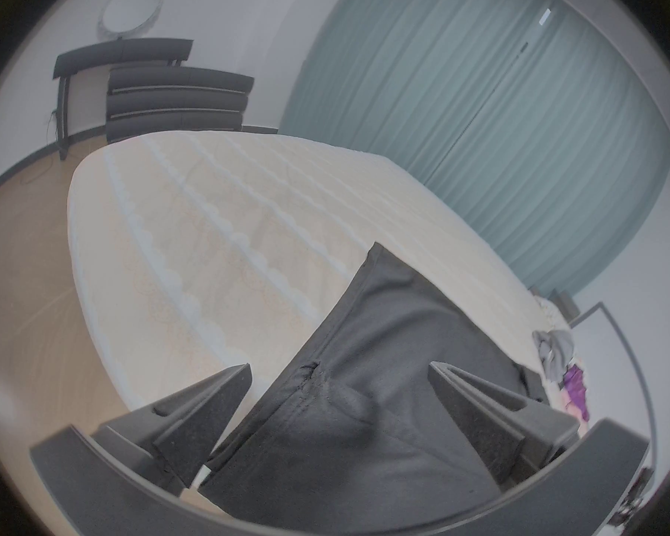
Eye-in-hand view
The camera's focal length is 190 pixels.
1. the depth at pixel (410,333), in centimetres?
20.2 centimetres
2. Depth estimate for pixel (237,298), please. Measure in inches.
5.8 inches
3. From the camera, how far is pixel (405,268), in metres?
0.274 metres
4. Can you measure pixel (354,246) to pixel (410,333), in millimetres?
140 millimetres
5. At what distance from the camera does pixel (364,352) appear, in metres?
0.164 metres
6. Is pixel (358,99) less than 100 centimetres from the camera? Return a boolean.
false
